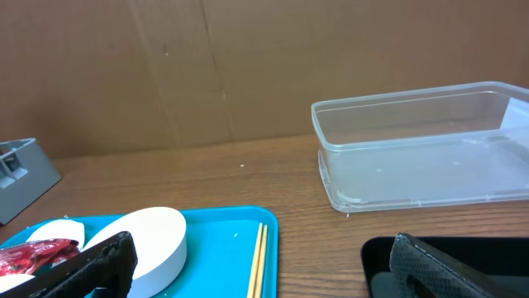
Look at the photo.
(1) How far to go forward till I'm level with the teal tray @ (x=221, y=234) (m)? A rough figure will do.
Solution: roughly 0.21 m
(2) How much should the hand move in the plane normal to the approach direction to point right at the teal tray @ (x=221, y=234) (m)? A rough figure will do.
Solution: 0.06 m to the left, 0.19 m down
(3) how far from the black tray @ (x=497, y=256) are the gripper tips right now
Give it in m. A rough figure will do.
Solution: roughly 0.28 m
